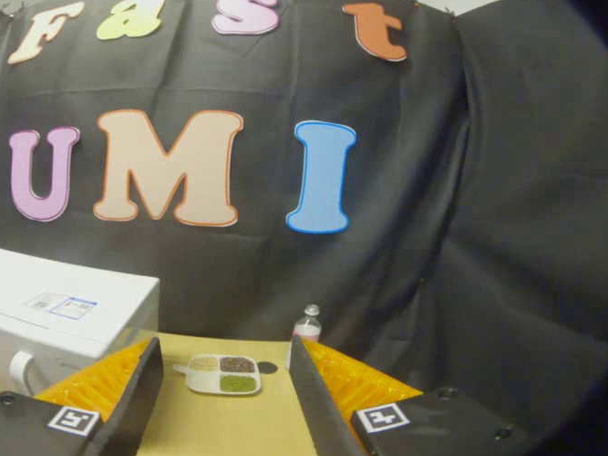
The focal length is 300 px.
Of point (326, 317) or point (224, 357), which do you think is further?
point (326, 317)

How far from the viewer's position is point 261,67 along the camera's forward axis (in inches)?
25.87

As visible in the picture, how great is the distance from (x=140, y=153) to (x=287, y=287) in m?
0.544

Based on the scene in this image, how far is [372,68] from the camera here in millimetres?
710

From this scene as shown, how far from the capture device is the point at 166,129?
24.76 inches

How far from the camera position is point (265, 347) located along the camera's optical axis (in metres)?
0.711

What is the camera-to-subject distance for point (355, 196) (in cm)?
75.3

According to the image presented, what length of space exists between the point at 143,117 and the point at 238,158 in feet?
0.919

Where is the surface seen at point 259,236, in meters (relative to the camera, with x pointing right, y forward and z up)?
(-0.109, 0.711, -0.024)

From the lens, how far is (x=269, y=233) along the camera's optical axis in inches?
28.18

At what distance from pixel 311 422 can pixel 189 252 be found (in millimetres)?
649

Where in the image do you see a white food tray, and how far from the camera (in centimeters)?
[224,374], 53.5 centimeters

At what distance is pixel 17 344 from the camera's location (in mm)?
184

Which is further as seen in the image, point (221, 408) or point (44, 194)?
point (44, 194)

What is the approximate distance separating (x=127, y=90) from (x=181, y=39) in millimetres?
233

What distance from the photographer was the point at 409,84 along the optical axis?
2.417 feet

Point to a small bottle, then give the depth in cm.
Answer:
(310, 325), 60.9 cm

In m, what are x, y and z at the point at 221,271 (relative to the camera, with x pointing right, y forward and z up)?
(-0.204, 0.702, -0.125)

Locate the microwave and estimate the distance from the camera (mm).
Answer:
[42,308], 251 mm

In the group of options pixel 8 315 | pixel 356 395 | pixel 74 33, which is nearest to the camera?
pixel 356 395
